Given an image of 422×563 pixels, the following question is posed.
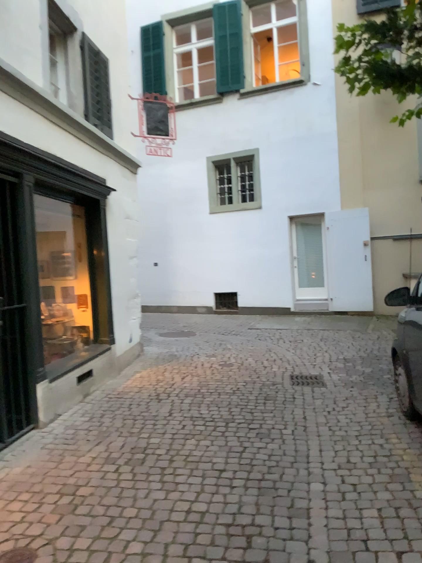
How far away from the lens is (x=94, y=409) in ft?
14.4

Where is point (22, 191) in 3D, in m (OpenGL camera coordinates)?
(-1.63, 0.73, -4.04)

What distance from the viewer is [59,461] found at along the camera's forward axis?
10.7 ft

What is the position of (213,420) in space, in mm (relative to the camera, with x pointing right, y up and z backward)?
(27, -1261, -4062)

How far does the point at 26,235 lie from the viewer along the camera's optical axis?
4.07 m

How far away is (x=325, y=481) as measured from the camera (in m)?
2.88

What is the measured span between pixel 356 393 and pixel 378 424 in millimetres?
849

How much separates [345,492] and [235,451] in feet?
2.96

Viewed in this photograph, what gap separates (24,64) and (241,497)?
3943 mm

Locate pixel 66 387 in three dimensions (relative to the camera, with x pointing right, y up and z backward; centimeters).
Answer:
(-139, -108, -450)

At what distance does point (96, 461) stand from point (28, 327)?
56.7 inches

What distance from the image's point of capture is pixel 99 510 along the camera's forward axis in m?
2.63

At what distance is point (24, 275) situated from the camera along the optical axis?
13.3 ft

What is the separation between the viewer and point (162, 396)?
4773 millimetres

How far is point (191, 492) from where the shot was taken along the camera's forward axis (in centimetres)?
279

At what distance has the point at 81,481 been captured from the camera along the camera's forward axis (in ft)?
9.76

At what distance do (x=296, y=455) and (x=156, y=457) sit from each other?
100 cm
